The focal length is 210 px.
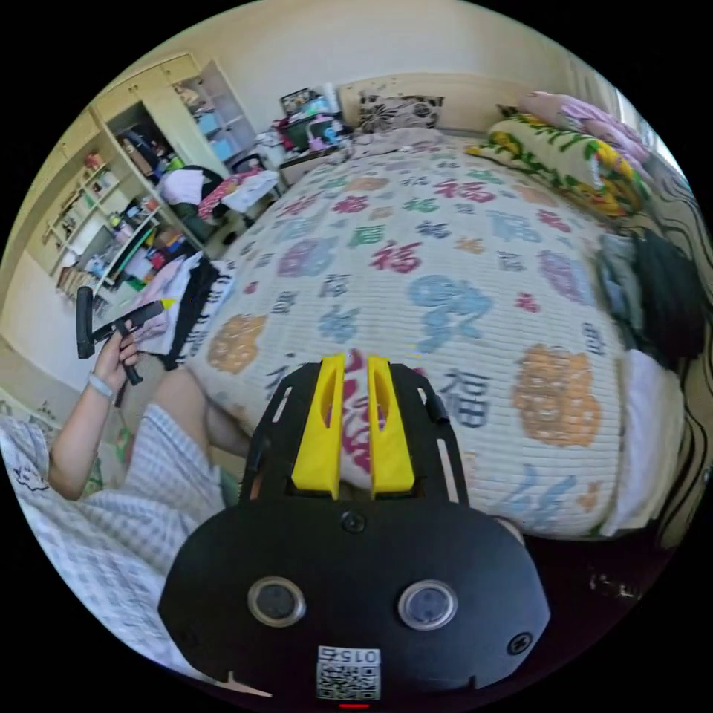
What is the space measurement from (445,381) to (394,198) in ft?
2.171

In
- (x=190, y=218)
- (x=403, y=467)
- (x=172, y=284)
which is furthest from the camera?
(x=190, y=218)

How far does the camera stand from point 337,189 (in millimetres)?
772

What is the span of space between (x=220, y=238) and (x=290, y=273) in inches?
95.14

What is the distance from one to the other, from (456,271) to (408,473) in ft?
1.498

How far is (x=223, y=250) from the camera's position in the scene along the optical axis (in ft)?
6.261

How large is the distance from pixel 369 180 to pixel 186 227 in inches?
83.42

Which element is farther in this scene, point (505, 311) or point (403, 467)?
point (505, 311)

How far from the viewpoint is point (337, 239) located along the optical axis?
56.1 cm

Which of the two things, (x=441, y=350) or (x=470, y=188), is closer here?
(x=441, y=350)

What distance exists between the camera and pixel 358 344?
38.7 centimetres

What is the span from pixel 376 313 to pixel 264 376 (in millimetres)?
266

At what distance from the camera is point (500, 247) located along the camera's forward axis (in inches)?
15.57

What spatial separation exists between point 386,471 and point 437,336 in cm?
33.1

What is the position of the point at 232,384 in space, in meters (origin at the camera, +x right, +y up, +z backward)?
(-0.287, -0.057, -0.442)

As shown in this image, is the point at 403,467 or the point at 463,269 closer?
the point at 403,467

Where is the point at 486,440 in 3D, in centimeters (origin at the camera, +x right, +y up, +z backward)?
(19.9, -11.9, -26.2)

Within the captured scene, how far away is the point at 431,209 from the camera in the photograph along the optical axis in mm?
518

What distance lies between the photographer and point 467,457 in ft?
0.850

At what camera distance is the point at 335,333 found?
0.411 metres

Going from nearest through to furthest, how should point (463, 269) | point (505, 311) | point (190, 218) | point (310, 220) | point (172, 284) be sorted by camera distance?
point (505, 311) → point (463, 269) → point (172, 284) → point (310, 220) → point (190, 218)

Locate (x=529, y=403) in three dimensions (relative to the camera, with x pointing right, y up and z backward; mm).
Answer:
(283, -70, -261)

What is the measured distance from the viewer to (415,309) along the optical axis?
385 millimetres
